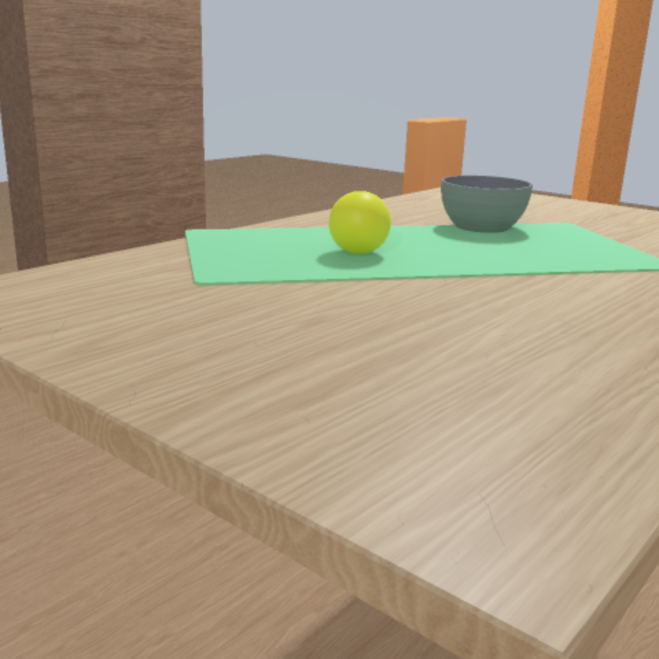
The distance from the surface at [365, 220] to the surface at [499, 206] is 21.5 cm.
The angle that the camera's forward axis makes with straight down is 70°.
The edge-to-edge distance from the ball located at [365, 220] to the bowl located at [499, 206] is 14.0 cm.
